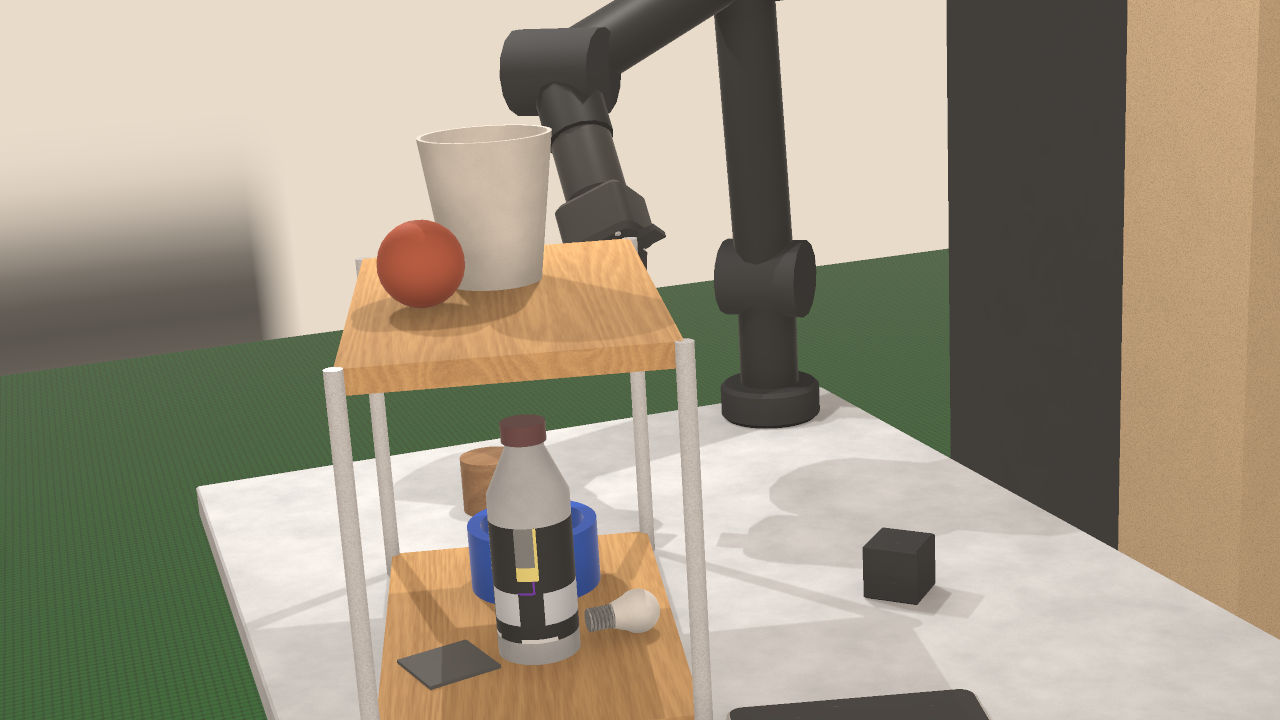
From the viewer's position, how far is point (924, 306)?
18.413 ft

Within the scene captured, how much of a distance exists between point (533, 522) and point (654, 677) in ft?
0.415

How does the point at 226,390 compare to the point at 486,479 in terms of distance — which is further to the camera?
the point at 226,390

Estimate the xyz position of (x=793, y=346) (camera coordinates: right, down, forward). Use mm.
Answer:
(149, -13, 1653)

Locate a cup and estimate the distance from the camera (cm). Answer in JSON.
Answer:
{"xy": [491, 199], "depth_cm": 111.5}

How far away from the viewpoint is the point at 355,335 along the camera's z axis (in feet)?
3.408

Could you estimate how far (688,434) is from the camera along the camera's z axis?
3.245ft

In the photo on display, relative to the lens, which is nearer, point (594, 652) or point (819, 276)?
point (594, 652)

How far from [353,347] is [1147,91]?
1.414m

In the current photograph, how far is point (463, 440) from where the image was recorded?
14.675 ft

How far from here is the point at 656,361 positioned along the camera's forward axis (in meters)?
0.982

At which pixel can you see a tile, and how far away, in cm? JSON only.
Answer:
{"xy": [448, 664], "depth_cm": 112.5}

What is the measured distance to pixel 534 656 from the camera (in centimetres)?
112.1

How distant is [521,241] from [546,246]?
144 mm

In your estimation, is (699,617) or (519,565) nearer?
(699,617)

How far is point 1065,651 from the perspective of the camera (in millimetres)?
1134

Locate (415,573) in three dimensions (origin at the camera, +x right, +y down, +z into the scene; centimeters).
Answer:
(-17.0, 16.2, 129.1)

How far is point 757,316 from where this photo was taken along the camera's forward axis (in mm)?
1635

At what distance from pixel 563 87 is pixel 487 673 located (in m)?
0.526
